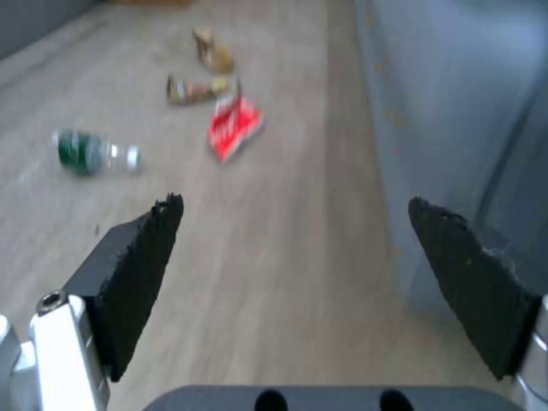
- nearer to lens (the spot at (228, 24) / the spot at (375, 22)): The spot at (375, 22).
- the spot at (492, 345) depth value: 83 millimetres.
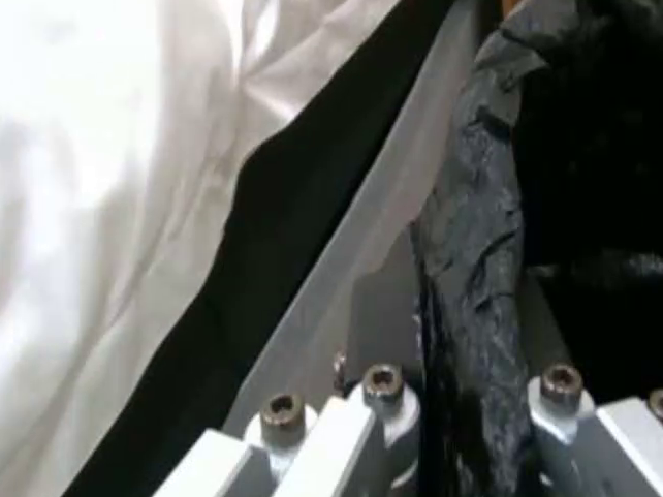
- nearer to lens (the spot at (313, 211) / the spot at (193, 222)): The spot at (193, 222).
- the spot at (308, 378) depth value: 516 millimetres.
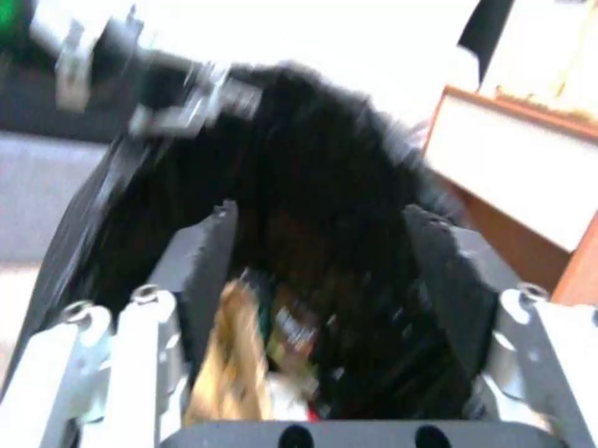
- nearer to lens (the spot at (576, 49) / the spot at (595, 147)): The spot at (595, 147).
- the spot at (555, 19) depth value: 841 millimetres.
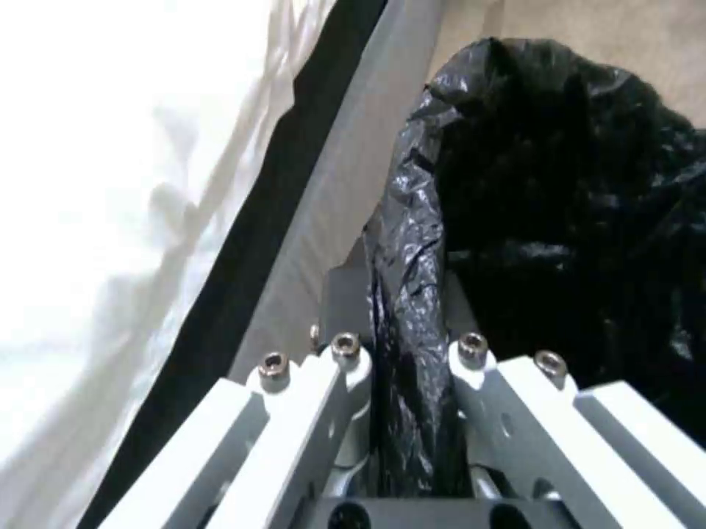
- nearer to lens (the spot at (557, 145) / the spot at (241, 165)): The spot at (557, 145).
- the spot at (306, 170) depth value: 531 millimetres.
